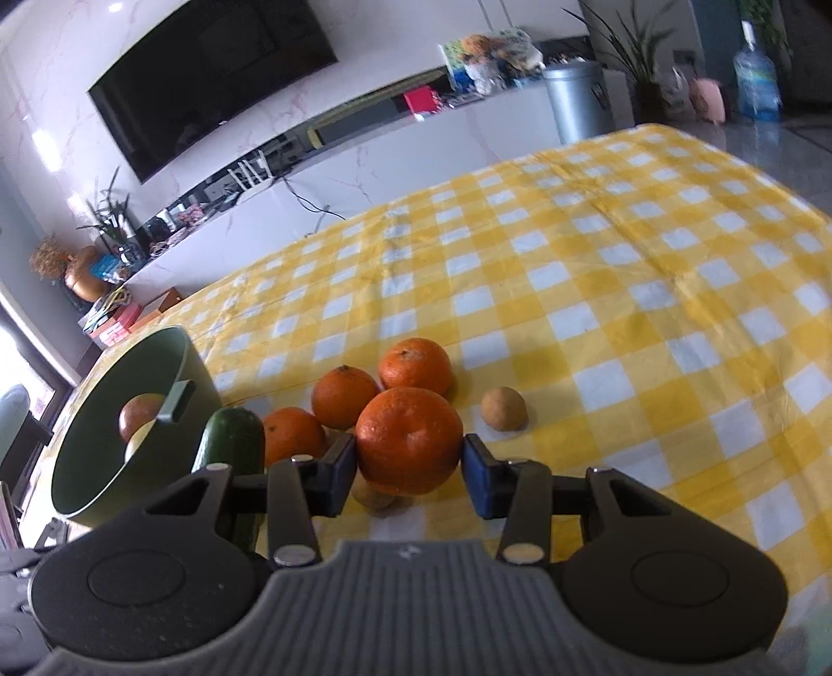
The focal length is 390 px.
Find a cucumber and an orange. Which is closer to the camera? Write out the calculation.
Cucumber: at (232, 437), depth ~ 15.4 cm
Orange: at (408, 432), depth ~ 12.8 cm
Comparison: 12.8 < 15.4
Closer: orange
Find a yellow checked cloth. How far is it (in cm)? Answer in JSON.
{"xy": [637, 280], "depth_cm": 24.3}
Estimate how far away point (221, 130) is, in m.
1.544
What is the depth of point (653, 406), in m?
0.177
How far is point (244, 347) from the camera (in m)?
0.387
